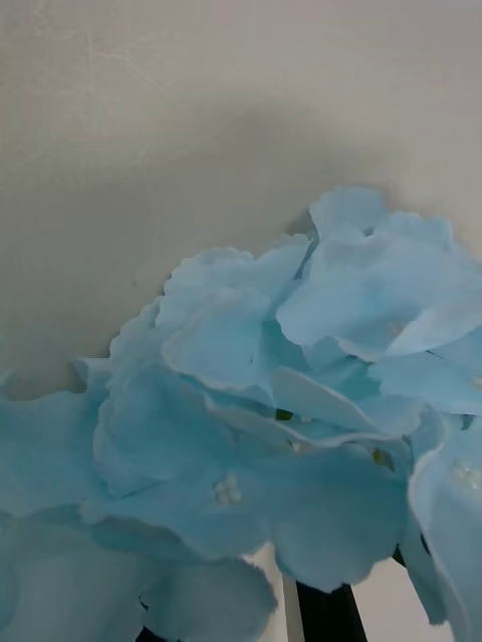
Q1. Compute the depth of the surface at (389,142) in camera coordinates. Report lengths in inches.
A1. 4.5in

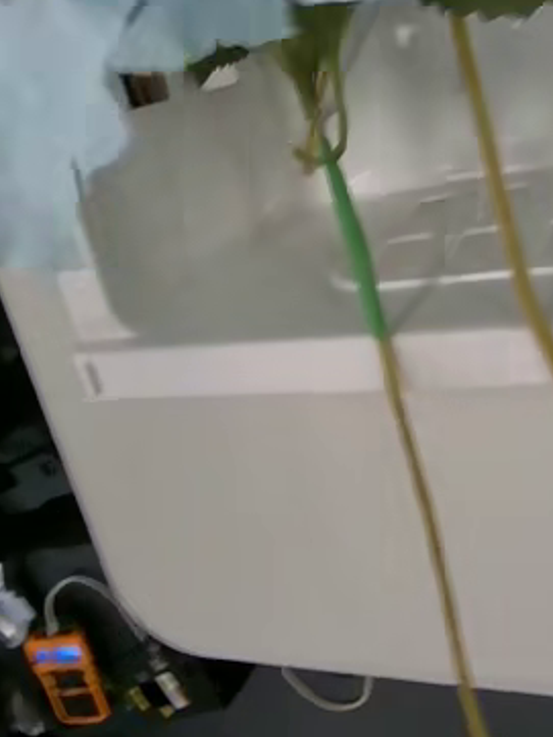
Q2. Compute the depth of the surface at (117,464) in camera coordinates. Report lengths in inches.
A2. 17.0in

